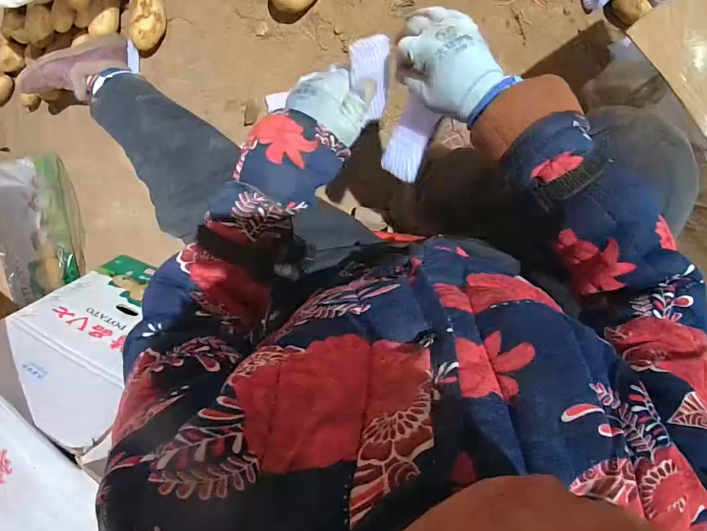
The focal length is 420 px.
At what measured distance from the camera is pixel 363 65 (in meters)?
0.355

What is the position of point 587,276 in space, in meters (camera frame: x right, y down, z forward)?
(0.203, 0.013, 0.317)

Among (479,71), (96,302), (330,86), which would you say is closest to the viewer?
(479,71)

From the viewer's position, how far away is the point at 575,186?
0.985ft

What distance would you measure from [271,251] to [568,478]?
0.327 meters

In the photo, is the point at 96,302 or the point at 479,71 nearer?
the point at 479,71

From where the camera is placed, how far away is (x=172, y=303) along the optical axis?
343mm

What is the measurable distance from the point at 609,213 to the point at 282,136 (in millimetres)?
289

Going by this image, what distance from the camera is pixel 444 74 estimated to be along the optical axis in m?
0.318

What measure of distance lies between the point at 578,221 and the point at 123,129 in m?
0.664

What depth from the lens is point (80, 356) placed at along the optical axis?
18.88 inches

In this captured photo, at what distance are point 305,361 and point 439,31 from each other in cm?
29.1

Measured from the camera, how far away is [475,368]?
21.5 cm

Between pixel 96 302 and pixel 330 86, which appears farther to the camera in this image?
pixel 96 302

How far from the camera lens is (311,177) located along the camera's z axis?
37.4 cm

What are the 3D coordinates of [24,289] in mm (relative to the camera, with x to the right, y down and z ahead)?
(-713, 70, 698)

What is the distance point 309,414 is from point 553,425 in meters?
0.122

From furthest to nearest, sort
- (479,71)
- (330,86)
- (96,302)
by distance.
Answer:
(96,302) > (330,86) > (479,71)

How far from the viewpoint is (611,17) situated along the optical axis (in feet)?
1.741

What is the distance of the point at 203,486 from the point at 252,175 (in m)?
0.279

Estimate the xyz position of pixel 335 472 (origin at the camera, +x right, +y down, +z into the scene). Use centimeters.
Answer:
(-0.6, 9.7, 17.7)

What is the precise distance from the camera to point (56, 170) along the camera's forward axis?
2.531 feet
